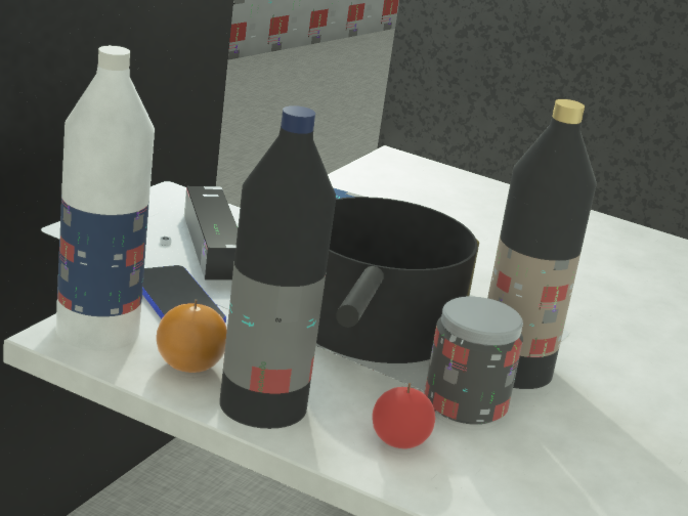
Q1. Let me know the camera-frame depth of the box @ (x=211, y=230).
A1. 156 cm

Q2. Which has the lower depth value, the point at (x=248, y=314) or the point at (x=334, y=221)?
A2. the point at (x=248, y=314)

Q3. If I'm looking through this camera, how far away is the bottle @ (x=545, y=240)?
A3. 132 cm

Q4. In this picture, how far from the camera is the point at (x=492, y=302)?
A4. 133 cm

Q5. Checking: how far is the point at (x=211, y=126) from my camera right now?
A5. 220 cm

